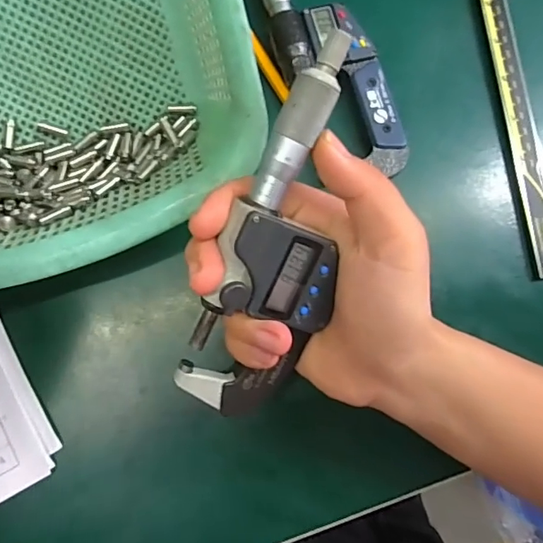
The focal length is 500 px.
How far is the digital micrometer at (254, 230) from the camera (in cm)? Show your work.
Endpoints: (347, 31), (225, 415)
True size ≈ 16.4 cm
Size in the image = √((347 − 225)² + (415 − 31)²) = 403 px
Depth = focal length × true size ÷ size in the image = 500 × 16.4 ÷ 403 = 20.3 cm
